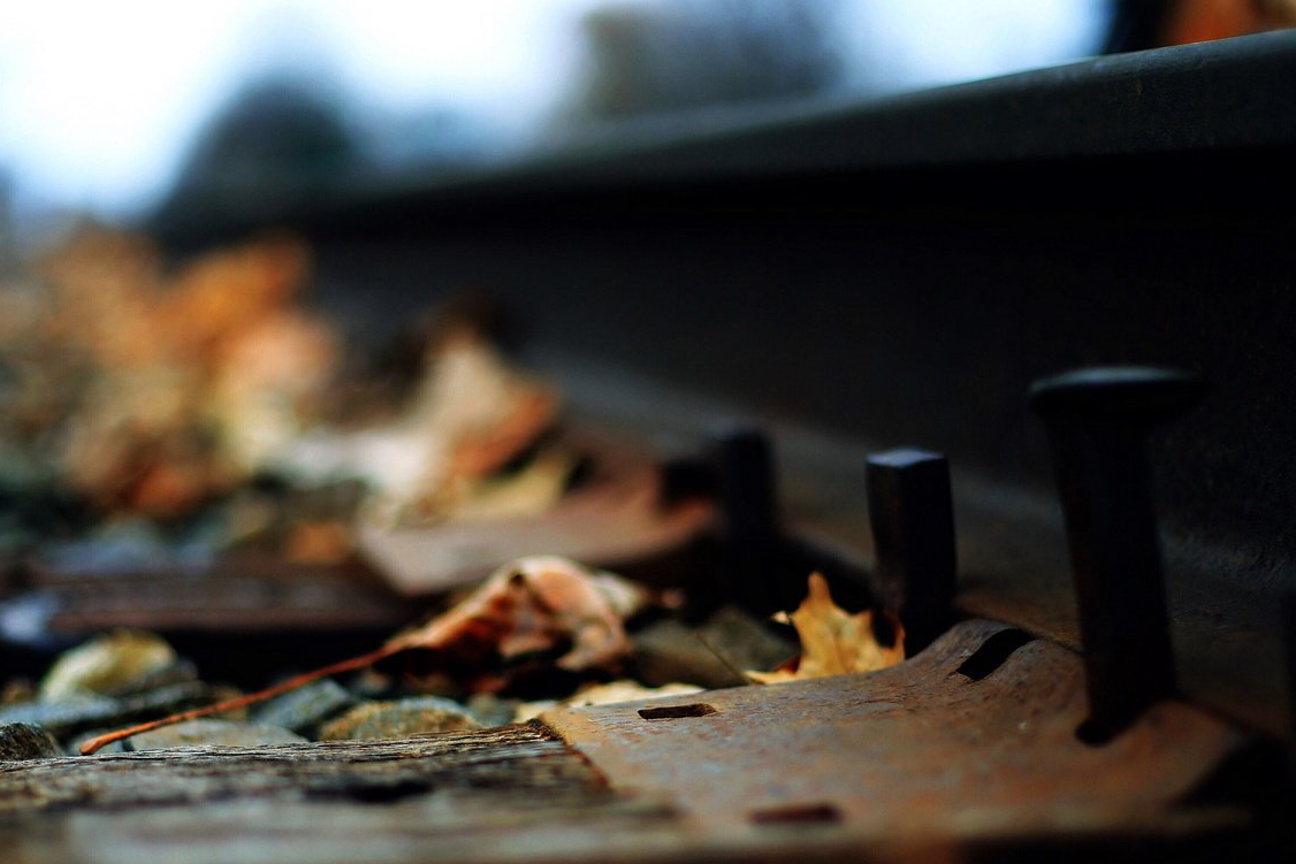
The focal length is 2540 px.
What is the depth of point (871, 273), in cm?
87.0
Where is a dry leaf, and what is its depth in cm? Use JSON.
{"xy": [531, 621], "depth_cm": 73.4}
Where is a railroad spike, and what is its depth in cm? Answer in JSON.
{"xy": [1114, 527], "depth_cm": 54.2}
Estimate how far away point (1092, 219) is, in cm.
71.2
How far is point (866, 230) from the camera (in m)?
0.873
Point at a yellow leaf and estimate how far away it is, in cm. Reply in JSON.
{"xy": [832, 640], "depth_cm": 70.3}
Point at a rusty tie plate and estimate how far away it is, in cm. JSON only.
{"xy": [907, 746], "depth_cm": 56.7}
